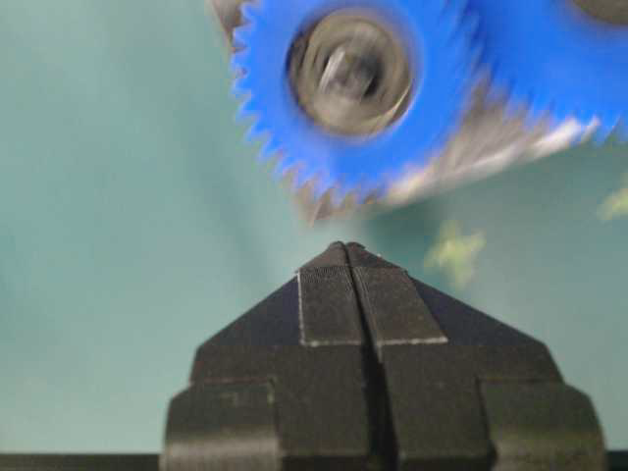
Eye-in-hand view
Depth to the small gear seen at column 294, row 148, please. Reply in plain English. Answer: Estimated at 172 mm.
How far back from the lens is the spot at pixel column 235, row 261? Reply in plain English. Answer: Close to 274 mm.
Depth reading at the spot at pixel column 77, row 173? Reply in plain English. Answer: Its depth is about 269 mm.
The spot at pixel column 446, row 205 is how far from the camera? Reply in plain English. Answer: The camera is 249 mm from the spot at pixel column 446, row 205.
